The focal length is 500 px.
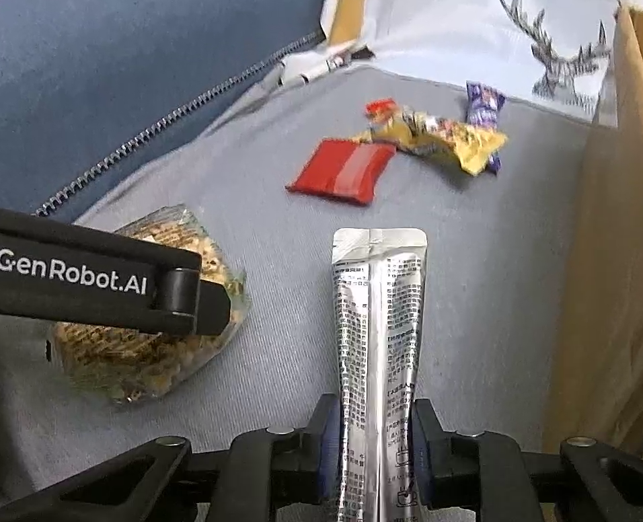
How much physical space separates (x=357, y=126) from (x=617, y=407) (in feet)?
1.097

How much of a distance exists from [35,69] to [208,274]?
0.172 m

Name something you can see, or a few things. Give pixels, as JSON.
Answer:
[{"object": "cardboard box", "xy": [637, 257]}]

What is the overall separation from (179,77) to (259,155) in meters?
0.087

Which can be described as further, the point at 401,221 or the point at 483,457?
the point at 401,221

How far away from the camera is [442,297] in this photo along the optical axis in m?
0.256

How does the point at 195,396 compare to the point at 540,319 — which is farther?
the point at 540,319

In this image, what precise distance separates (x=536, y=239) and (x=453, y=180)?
0.077m

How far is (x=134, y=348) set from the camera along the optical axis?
0.571ft

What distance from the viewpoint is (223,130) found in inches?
15.93

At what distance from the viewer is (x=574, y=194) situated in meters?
0.324

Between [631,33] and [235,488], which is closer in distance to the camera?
[235,488]

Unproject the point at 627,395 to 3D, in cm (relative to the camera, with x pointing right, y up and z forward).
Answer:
(7.1, -3.1, 9.8)

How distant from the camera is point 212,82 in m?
0.388

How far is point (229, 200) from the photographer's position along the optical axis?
1.065ft

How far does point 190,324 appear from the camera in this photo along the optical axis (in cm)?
14.3

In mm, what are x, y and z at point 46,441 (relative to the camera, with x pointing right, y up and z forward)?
(-127, -78, 193)

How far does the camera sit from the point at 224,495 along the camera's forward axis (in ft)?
0.231
